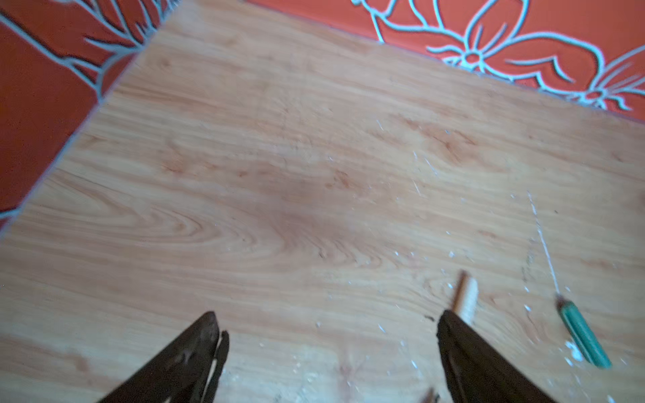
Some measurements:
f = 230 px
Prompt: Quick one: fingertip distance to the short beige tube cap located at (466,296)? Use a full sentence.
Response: The short beige tube cap located at (466,296) is located 8.4 inches from the end effector's fingertips.

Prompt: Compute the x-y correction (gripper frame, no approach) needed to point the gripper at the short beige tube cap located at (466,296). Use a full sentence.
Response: To center the short beige tube cap located at (466,296) on the tool axis, the gripper moves 5.8 inches right and 4.4 inches down.

